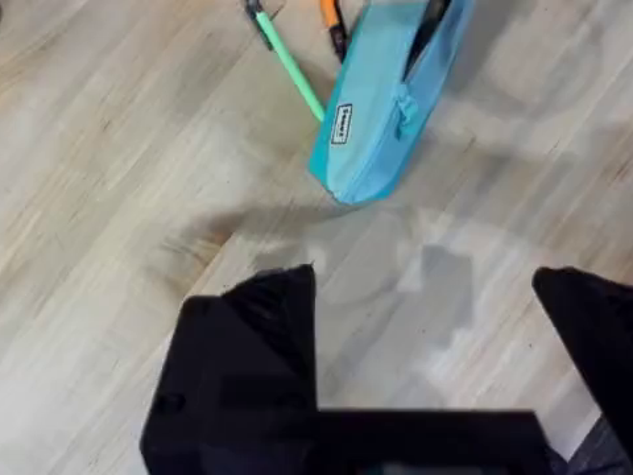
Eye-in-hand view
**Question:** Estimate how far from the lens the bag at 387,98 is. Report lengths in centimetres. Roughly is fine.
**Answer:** Around 35 centimetres.

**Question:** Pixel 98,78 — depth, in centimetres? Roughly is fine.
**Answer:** Around 42 centimetres.

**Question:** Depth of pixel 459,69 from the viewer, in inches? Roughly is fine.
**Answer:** Around 17 inches.

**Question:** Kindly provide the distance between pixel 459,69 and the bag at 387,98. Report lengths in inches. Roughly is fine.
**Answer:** Around 5 inches.

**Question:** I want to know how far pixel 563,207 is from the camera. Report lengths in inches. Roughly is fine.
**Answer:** Around 17 inches.

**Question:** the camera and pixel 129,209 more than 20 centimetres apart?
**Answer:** Yes.

